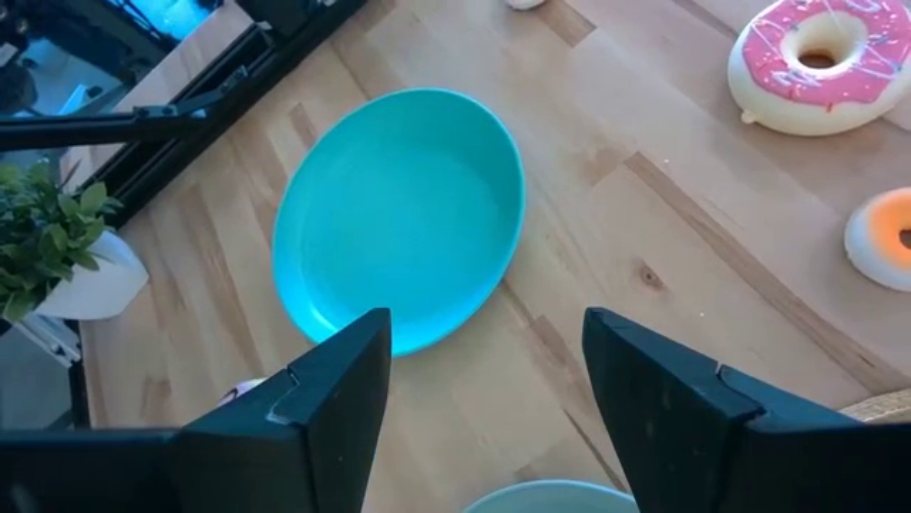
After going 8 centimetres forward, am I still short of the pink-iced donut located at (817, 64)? yes
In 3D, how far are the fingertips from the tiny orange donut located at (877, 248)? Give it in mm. 211
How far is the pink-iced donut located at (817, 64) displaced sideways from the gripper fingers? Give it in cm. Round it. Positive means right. +19
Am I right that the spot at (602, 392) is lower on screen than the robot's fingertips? yes
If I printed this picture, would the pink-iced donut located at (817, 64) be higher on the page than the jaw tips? yes
